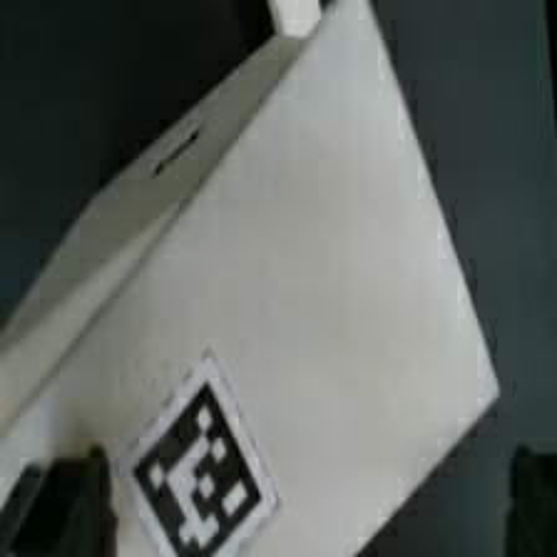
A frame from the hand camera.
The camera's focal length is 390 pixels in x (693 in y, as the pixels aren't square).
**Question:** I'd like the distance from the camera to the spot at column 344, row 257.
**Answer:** Around 8.3 centimetres

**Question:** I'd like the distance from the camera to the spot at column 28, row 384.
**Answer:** Around 11.4 centimetres

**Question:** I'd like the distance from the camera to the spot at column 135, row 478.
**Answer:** Around 8.6 centimetres

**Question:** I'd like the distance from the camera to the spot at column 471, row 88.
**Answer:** Around 26.3 centimetres

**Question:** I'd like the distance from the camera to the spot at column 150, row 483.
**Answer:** Around 8.6 centimetres

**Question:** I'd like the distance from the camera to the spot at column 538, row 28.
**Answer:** Around 26.3 centimetres

